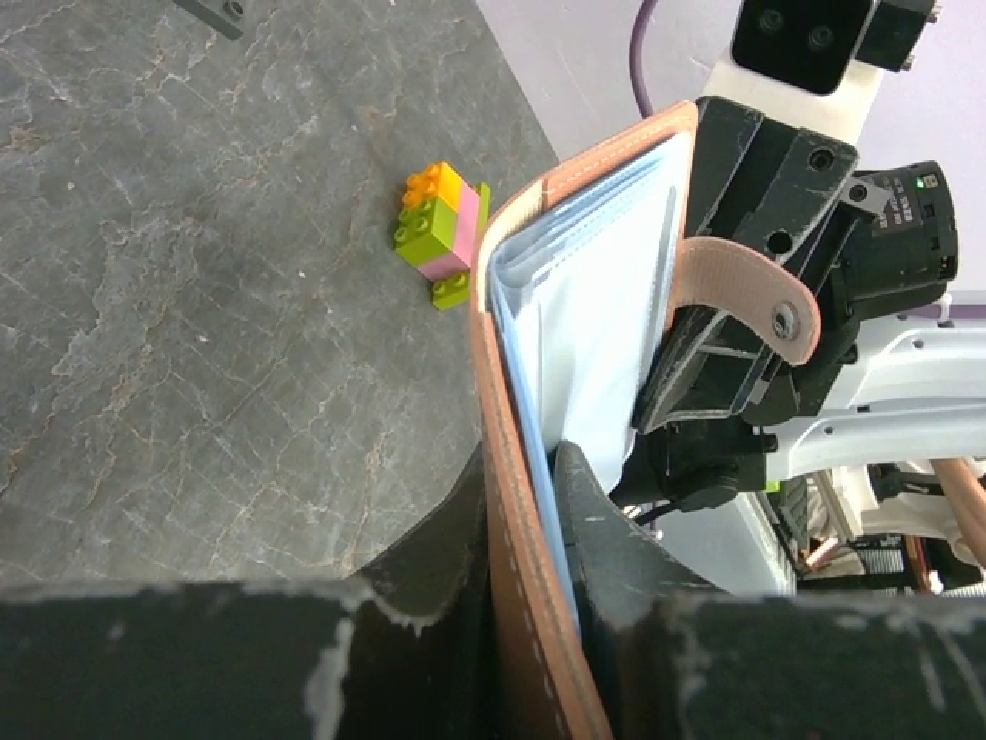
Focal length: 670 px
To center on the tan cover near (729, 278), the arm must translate right.
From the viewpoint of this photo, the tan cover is 169 mm away.
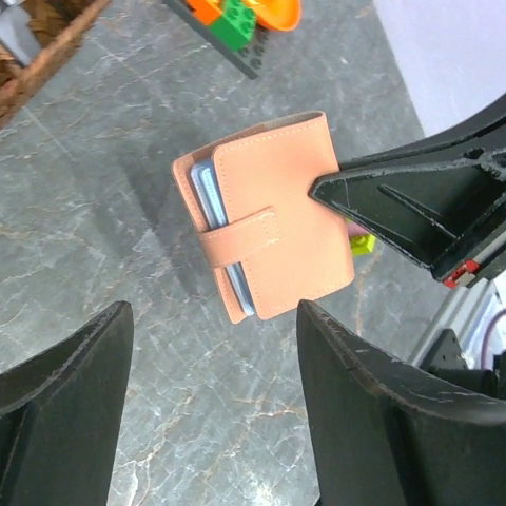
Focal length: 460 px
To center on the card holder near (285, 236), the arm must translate right.
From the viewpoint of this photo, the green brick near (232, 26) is 362 mm away.
